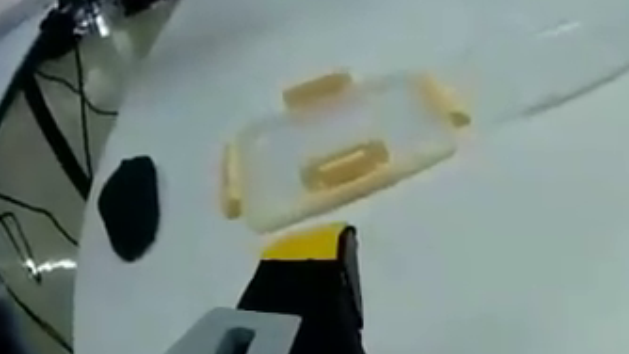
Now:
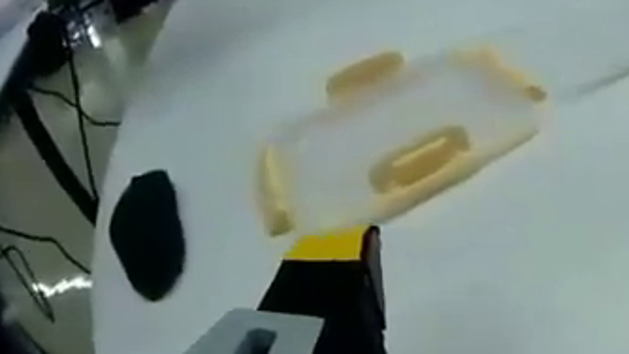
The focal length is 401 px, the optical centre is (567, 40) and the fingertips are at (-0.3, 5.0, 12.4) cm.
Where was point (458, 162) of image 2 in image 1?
[380, 172]
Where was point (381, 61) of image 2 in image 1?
[332, 79]
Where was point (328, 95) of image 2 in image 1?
[286, 103]
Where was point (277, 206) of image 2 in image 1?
[232, 194]
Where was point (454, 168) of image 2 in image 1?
[379, 176]
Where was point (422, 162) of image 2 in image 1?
[344, 170]
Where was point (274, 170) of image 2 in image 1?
[234, 164]
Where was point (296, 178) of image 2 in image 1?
[251, 172]
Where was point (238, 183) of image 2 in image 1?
[207, 172]
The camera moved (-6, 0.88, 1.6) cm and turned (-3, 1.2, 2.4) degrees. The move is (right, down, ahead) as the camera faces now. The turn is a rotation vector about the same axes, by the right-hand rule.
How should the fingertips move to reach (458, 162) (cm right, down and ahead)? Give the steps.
In image 1: (380, 172)
Lens distortion: too large to triangulate
Estimated depth ~ 20.9 cm
Right of the camera ~ -6.0 cm
Down from the camera ~ 6.8 cm
From the fingertips = (right, down, depth) - fingertips = (-6.0, 6.8, 20.9) - (-0.3, 5.0, 12.4) = (-5.7, 1.8, 8.5) cm
Between the fingers? no
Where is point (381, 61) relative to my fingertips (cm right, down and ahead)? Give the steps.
In image 1: (332, 79)
Lens distortion: too large to triangulate
Estimated depth ~ 25.6 cm
Right of the camera ~ -12.9 cm
Down from the camera ~ 1.4 cm
From the fingertips = (right, down, depth) - fingertips = (-12.9, 1.4, 25.6) - (-0.3, 5.0, 12.4) = (-12.6, -3.6, 13.2) cm
Between the fingers? no
